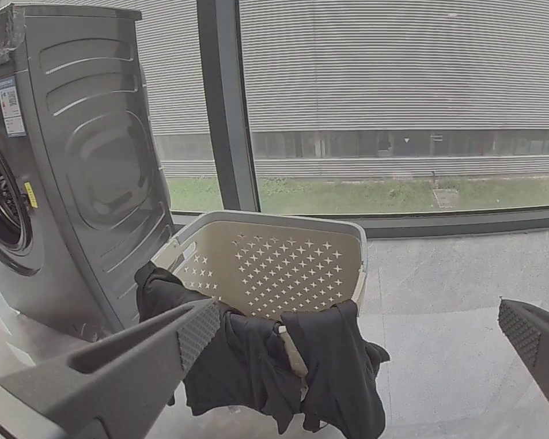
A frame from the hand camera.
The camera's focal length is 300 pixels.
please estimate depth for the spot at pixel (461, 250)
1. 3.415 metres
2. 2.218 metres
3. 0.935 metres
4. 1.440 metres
3
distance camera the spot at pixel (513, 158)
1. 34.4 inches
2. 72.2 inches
1
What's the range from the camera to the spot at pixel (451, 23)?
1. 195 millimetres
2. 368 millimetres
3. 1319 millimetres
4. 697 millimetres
4
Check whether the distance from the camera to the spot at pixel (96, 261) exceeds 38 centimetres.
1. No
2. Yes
2
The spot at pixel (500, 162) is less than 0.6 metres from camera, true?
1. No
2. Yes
1
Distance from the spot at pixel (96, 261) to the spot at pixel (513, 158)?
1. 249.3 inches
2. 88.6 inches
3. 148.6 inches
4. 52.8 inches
4
